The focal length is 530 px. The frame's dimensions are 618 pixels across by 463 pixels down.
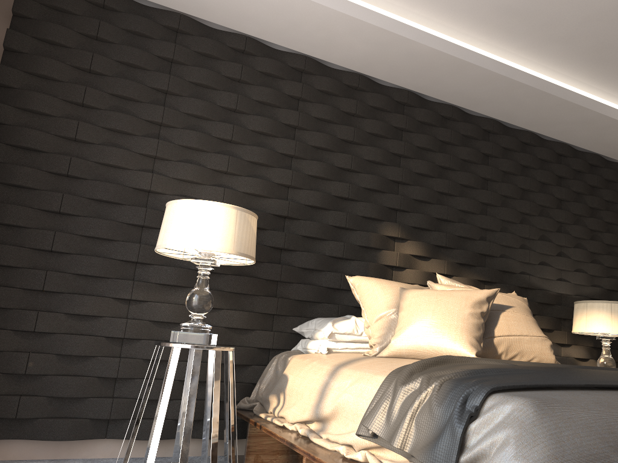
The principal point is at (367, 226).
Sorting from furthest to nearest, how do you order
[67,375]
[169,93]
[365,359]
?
[169,93] > [67,375] > [365,359]

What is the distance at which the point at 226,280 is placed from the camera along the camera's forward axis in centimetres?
305

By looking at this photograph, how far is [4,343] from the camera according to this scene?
251cm

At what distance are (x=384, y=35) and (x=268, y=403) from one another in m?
2.22

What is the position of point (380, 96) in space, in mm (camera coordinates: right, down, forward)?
(93, -915, 3730)

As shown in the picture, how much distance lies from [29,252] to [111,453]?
43.1 inches

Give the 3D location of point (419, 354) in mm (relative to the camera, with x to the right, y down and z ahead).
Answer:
(238, 585, 2425)

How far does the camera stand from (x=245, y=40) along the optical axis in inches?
131

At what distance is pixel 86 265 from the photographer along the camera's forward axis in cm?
271

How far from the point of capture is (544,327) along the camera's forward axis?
13.5 feet

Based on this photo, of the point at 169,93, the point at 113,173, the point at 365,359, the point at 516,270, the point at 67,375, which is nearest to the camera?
the point at 365,359

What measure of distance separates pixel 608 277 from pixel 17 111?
14.5 feet

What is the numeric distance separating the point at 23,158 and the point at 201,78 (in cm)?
104

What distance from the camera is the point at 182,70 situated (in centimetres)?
313

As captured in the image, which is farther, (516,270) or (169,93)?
(516,270)

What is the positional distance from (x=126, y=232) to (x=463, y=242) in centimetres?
227

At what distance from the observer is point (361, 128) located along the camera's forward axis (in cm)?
365

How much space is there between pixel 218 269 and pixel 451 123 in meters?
2.08

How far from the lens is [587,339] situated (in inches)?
171

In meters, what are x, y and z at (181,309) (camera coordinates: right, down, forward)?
(-1.01, 0.46, 2.90)

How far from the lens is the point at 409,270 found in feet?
11.9

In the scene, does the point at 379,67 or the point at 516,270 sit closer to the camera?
the point at 379,67

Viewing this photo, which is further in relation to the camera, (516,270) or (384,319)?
(516,270)
